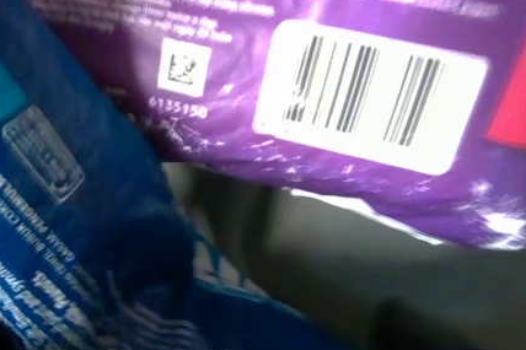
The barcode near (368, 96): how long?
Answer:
3.3 cm
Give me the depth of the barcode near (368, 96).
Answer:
6.5 cm
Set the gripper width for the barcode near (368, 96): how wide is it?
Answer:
1.9 cm
